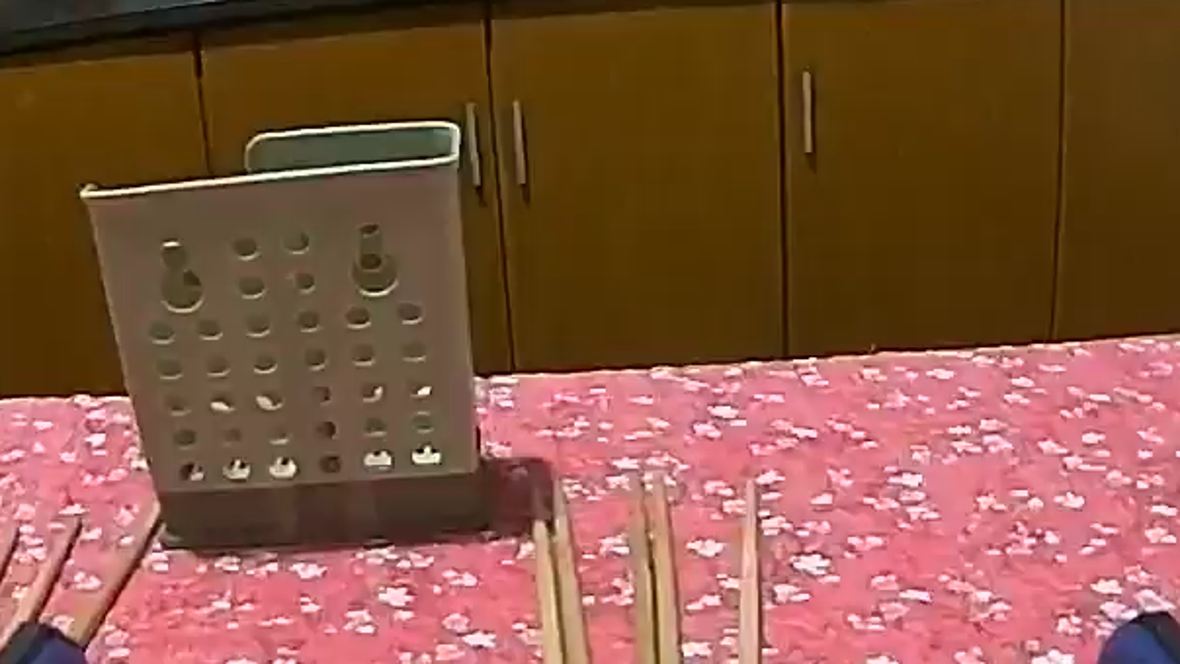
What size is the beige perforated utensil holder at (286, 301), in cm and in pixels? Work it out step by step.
Actual size ≈ 15.8 cm
Edge pixels: (270, 134), (300, 543)
Size in the image = sqrt((300 - 270)^2 + (543 - 134)^2) = 410 px
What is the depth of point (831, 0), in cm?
153.9
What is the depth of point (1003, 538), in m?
0.42
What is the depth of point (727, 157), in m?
1.59
